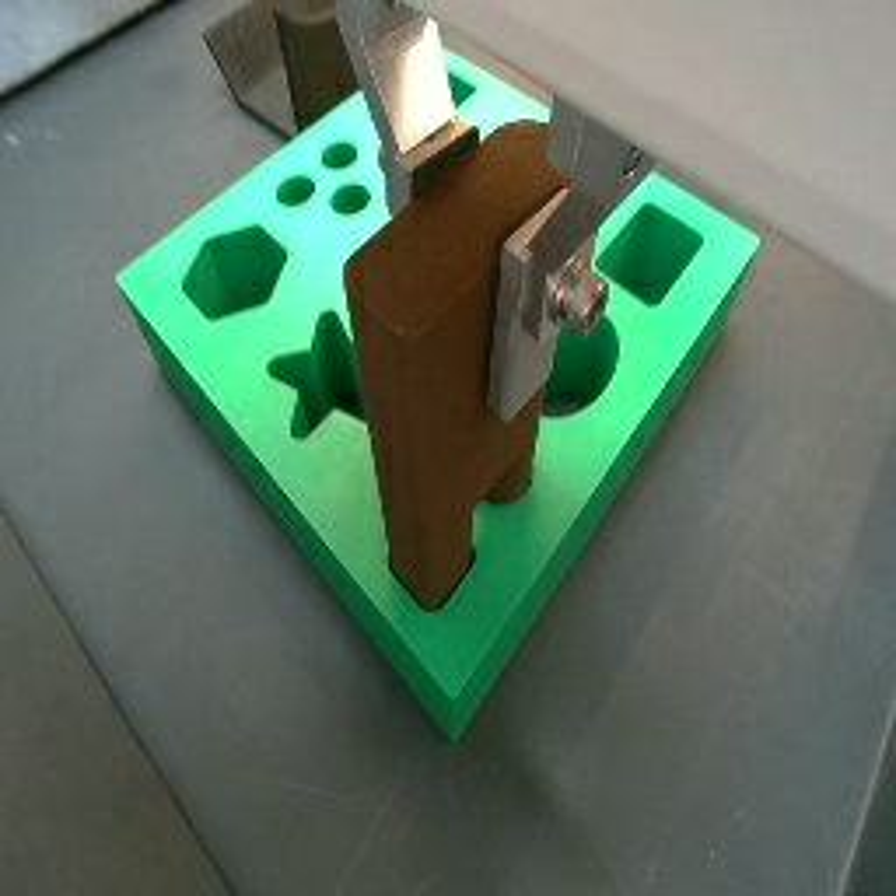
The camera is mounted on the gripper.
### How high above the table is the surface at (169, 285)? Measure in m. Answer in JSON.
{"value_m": 0.05}

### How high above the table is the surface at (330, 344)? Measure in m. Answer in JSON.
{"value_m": 0.03}

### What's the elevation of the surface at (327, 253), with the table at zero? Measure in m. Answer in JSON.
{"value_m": 0.05}

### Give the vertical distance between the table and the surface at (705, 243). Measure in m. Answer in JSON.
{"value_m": 0.05}

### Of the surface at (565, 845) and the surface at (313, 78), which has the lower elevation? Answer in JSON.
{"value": "surface at (565, 845)"}

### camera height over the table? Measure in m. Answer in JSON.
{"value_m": 0.24}

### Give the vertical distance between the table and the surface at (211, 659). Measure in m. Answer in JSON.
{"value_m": 0.00}

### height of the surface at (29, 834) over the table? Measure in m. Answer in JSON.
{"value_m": 0.03}

